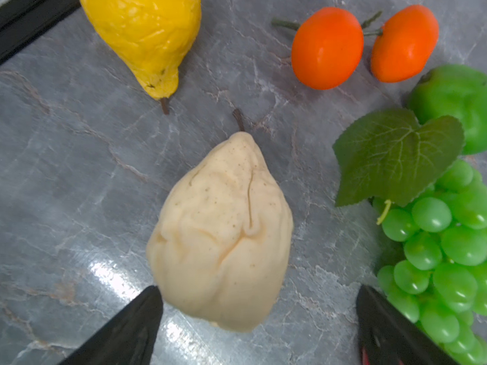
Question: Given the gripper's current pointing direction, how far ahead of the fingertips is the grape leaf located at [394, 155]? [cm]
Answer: 6.1 cm

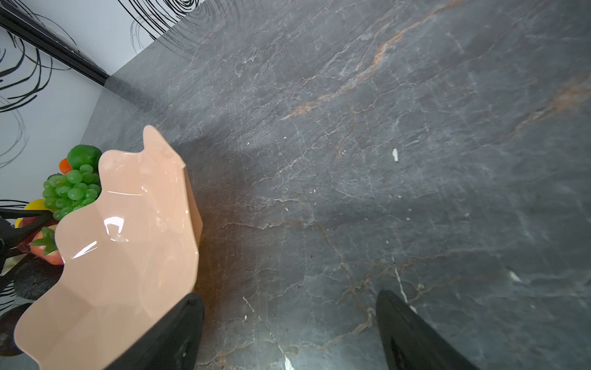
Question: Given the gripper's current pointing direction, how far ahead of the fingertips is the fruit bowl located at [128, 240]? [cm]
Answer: 13.7 cm

